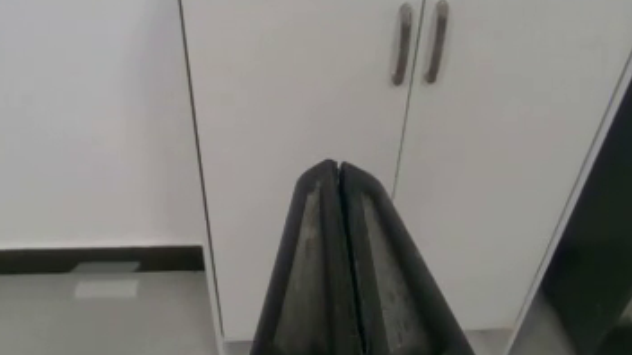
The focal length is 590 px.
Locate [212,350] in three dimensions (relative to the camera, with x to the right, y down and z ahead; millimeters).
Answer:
(-221, 368, 1214)

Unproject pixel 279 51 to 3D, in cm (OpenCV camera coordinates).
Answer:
(-4.4, -14.7, 68.8)

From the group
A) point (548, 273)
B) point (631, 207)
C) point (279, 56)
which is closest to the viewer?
point (279, 56)

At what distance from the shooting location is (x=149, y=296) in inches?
51.66

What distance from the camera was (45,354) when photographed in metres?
1.18

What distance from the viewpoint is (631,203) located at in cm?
105.7

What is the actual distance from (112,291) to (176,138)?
0.44 metres

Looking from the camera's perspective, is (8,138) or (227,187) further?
(8,138)

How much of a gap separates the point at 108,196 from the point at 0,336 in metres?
0.38

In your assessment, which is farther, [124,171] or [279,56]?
[124,171]

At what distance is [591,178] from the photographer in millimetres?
1180

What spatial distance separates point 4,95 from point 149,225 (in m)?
0.41

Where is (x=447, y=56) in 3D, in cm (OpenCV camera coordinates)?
(16.0, -14.8, 73.2)

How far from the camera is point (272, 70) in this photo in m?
0.70

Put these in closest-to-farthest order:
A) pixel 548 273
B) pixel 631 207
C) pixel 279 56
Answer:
pixel 279 56 → pixel 631 207 → pixel 548 273

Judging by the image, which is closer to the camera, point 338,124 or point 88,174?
point 338,124

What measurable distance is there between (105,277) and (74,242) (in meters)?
0.11

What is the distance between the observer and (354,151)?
788 mm

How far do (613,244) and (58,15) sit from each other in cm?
107.4

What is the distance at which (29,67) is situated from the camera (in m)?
1.02

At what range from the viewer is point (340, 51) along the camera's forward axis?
703mm

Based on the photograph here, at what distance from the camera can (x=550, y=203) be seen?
918 mm

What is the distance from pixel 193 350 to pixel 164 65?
0.60m
